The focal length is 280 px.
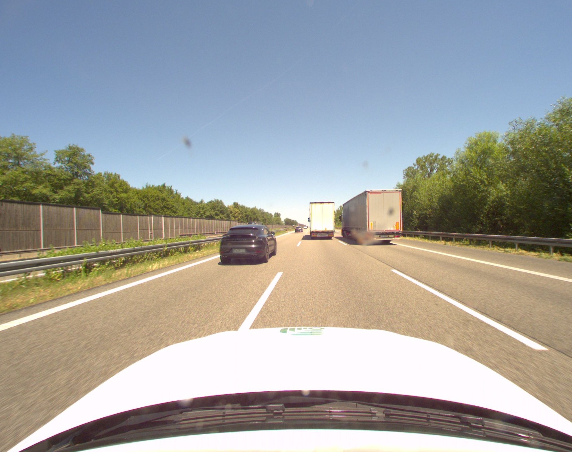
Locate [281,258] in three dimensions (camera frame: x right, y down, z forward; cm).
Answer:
(-17, 152, 1292)

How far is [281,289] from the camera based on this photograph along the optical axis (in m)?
6.77

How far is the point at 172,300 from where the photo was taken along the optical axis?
6063mm

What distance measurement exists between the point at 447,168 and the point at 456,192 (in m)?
3.05

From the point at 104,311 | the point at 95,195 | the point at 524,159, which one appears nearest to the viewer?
the point at 104,311

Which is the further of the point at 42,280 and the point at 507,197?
the point at 507,197

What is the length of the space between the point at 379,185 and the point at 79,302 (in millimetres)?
17021

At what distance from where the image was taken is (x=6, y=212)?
87.1ft

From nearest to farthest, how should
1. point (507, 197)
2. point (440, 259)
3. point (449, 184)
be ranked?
point (440, 259)
point (507, 197)
point (449, 184)

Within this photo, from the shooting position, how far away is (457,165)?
75.3 feet

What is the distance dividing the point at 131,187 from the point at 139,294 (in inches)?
1932

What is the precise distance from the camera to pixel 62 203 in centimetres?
3927

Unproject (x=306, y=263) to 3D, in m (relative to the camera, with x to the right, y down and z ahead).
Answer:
(0.85, 1.48, 11.03)

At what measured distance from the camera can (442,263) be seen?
389 inches

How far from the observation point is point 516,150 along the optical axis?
14815mm

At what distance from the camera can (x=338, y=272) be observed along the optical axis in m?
8.78

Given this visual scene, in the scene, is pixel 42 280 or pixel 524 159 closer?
pixel 42 280

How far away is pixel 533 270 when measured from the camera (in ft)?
25.9

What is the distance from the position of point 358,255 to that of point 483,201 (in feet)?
49.2

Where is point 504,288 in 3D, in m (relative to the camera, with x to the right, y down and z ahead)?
(4.99, 1.39, 6.04)

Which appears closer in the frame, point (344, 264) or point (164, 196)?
point (344, 264)

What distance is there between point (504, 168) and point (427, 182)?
48.7 ft

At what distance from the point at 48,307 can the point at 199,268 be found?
5155 millimetres
